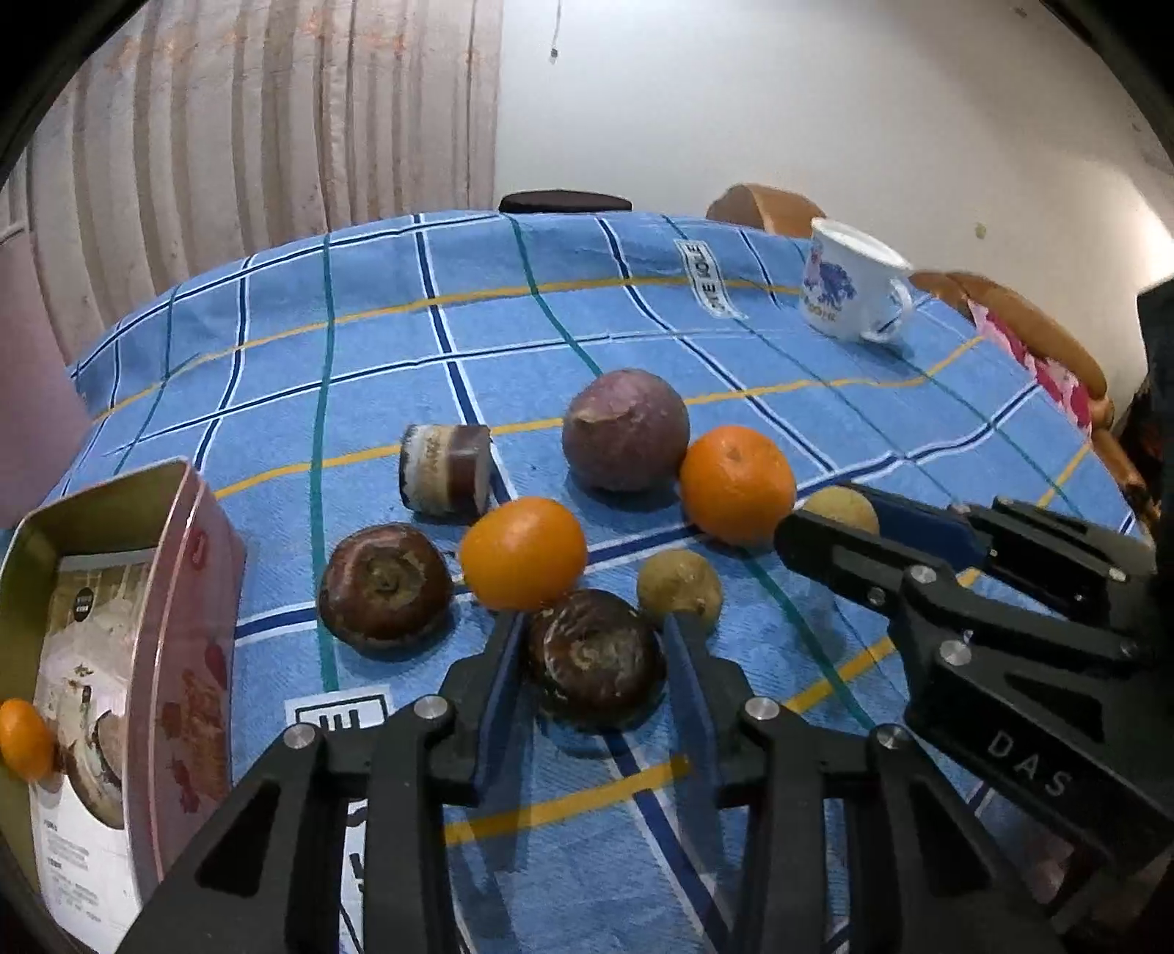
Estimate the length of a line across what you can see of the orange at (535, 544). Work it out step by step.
Actual size ≈ 3.8 cm
Edge pixels: (472, 591), (574, 517)
Apparent size = sqrt((574 - 472)^2 + (591 - 517)^2) = 126 px
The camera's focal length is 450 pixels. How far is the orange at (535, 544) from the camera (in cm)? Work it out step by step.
Depth = focal length * actual size / apparent size = 450 * 3.8 / 126 = 13.6 cm
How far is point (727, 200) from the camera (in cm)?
137.5
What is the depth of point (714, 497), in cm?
15.3
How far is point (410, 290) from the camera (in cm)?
28.8
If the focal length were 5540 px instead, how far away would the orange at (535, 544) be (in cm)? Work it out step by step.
Depth = focal length * actual size / apparent size = 5540 * 3.8 / 126 = 167.1 cm
